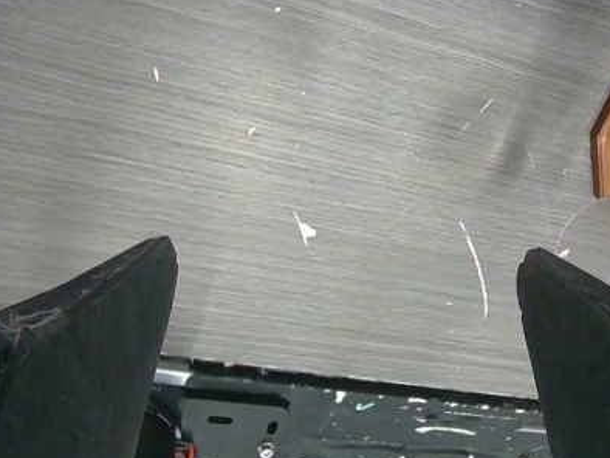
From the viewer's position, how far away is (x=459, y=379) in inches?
16.95

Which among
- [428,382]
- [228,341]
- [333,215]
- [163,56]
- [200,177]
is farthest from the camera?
[428,382]

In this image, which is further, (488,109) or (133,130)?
(488,109)

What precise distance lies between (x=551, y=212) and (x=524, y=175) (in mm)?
36

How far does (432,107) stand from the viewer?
13.23 inches

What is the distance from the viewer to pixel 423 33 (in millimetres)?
316

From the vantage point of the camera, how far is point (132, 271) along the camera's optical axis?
124 millimetres

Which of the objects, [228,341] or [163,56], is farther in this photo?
[228,341]

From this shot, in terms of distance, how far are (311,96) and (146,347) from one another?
0.216 meters

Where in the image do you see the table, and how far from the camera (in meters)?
(246,42), 0.306 meters

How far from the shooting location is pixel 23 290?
13.75 inches

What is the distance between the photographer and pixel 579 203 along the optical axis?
1.247ft

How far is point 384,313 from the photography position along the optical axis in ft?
1.294

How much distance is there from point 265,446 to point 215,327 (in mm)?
99

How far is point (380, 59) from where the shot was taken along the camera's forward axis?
12.57 inches

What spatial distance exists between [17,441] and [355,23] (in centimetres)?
26.9

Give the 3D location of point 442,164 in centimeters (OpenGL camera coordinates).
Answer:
(8.1, 3.8, -35.3)

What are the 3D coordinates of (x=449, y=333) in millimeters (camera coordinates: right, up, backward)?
(98, -71, -411)
